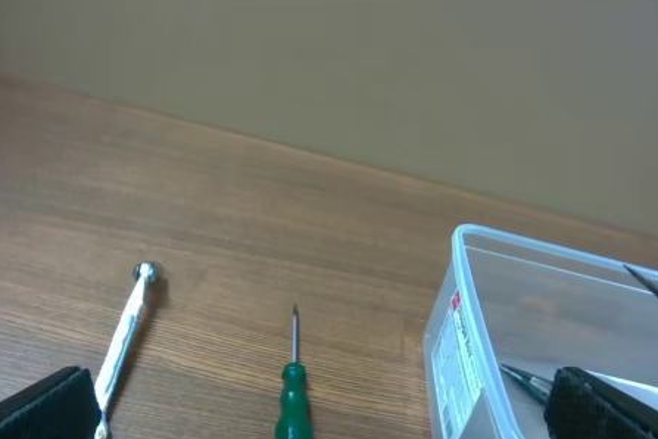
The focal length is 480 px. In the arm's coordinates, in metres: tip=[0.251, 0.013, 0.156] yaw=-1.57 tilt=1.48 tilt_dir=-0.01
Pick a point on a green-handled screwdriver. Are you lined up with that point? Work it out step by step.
Green-handled screwdriver: at (293, 419)
Spot straight below the gripper: below the image
Error right in the image: about 0.018 m
Error up in the image: about 0.106 m
Image right, in the arm's axes = (cos(yaw), sin(yaw)) = (cos(-1.57), sin(-1.57)) = (0.001, -1.000)
Image up, in the arm's axes = (-sin(yaw), cos(yaw)) = (1.000, 0.001)
Move = error right * image right + error up * image up = 0.018 * (0.001, -1.000) + 0.106 * (1.000, 0.001) = (0.106, -0.018) m
New position = tip + move = (0.251, 0.013) + (0.106, -0.018) = (0.357, -0.005) m
Length of the move = sqrt(0.106^2 + (-0.018)^2) = 0.108 m
Lined up (within 0.02 m)? 0.108 >= 0.02, so no
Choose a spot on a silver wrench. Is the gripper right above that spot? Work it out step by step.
Silver wrench: at (125, 345)
Spot straight below the gripper: below the image
Error right in the image: about -0.088 m
Error up in the image: about 0.142 m
Image right, in the arm's axes = (cos(yaw), sin(yaw)) = (cos(-1.57), sin(-1.57)) = (0.001, -1.000)
Image up, in the arm's axes = (-sin(yaw), cos(yaw)) = (1.000, 0.001)
Move = error right * image right + error up * image up = -0.088 * (0.001, -1.000) + 0.142 * (1.000, 0.001) = (0.142, 0.088) m
New position = tip + move = (0.251, 0.013) + (0.142, 0.088) = (0.393, 0.101) m
Length of the move = sqrt(0.142^2 + 0.088^2) = 0.167 m
Lined up (within 0.02 m)? 0.167 >= 0.02, so no
